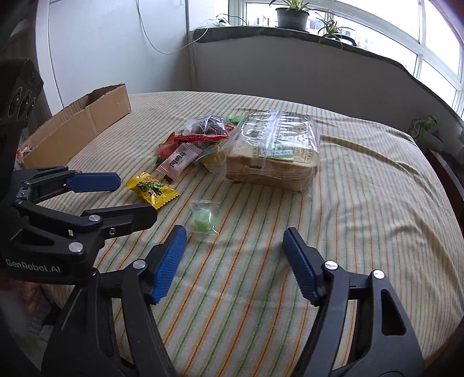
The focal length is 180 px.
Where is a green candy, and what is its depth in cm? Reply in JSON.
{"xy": [203, 219], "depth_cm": 13.0}
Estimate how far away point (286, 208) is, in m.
0.143
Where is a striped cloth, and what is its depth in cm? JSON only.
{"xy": [234, 313], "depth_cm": 8.7}
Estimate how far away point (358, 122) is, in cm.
27.5
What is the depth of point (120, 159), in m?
0.191
